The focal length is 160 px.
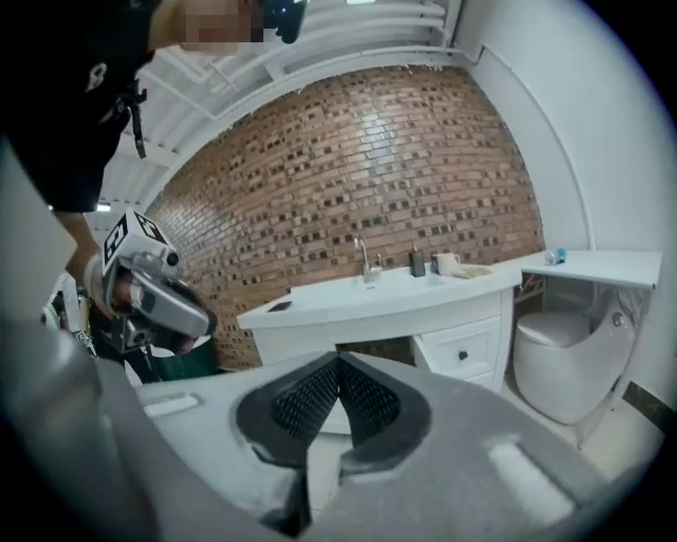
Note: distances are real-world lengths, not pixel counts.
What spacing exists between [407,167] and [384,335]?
0.936m

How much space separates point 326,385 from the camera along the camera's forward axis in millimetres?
91

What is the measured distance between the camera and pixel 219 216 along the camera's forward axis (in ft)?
3.714

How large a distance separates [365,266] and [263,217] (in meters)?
0.787

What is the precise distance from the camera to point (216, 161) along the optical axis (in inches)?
43.23

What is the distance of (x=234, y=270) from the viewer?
114.5 centimetres

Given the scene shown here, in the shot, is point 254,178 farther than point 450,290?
Yes

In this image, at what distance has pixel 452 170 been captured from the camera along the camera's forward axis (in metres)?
0.764

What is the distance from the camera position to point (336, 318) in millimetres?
458

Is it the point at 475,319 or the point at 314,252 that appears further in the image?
the point at 314,252

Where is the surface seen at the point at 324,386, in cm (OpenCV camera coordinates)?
(-1.0, 7.3, 8.9)

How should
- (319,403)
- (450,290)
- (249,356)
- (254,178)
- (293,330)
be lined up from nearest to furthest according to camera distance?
1. (319,403)
2. (450,290)
3. (293,330)
4. (254,178)
5. (249,356)

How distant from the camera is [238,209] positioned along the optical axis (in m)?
1.082

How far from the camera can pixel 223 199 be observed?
3.631 ft

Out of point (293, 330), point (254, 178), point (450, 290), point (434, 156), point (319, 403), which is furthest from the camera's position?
point (254, 178)

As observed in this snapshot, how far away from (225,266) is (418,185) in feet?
4.982

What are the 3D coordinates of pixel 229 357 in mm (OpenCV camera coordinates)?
(-1088, 831, 1279)

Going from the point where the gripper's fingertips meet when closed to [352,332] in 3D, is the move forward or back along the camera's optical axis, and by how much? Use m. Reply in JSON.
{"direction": "forward", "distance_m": 0.387}

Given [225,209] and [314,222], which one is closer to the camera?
[314,222]

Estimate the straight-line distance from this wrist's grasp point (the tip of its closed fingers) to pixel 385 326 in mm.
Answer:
407

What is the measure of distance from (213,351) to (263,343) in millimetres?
1256

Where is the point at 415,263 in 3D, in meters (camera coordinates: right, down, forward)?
(0.385, -0.049, 0.772)

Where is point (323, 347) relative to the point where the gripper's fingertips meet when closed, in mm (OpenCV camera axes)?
(-51, 209, 419)

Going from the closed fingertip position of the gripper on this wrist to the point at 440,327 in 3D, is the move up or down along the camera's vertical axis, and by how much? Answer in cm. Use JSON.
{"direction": "down", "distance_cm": 11.7}

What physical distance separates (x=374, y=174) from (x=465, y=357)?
39.62 inches

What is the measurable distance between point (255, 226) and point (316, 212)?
48.2 centimetres

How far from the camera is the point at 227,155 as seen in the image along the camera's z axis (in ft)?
3.488
